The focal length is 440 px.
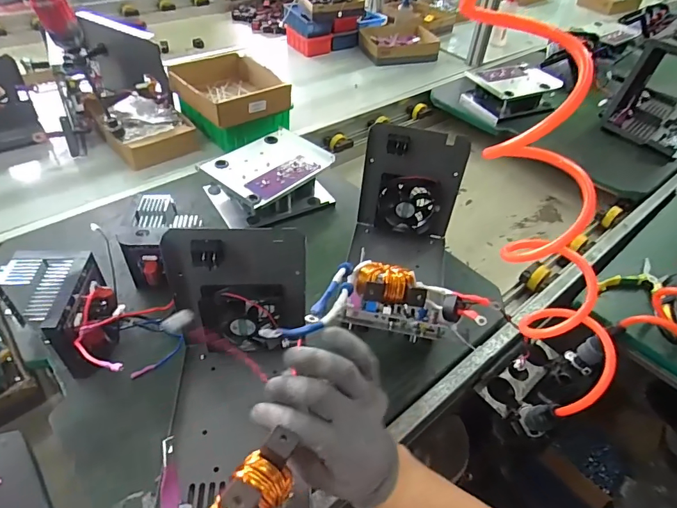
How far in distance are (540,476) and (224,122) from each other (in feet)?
3.385

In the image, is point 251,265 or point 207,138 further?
point 207,138

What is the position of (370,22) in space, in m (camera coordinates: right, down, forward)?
(0.101, -0.721, 1.368)

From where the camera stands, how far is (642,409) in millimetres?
1049

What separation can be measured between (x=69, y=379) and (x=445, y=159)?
1.917 ft

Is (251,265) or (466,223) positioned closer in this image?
(251,265)

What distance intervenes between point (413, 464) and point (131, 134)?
2.616 ft

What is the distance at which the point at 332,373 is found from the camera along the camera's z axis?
335 mm

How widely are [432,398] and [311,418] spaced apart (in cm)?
28.2

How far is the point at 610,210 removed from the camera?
2.882ft

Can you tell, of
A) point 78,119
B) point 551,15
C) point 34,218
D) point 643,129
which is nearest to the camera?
point 34,218

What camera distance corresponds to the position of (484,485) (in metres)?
1.197

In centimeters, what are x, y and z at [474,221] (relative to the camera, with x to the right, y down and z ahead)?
(29.6, -7.2, 95.5)

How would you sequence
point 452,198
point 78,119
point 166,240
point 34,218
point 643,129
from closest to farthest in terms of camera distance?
point 166,240 < point 452,198 < point 34,218 < point 78,119 < point 643,129

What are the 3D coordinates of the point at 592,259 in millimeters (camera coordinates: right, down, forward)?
(429, 9, 741)

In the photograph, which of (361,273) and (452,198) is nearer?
(361,273)

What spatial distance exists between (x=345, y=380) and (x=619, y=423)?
1.016 m

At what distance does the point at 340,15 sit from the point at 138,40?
554 mm

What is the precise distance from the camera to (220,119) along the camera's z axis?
83.7cm

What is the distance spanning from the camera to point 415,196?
0.696m

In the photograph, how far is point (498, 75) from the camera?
3.532 feet

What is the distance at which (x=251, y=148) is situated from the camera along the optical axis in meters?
0.809

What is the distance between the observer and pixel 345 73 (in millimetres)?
1300
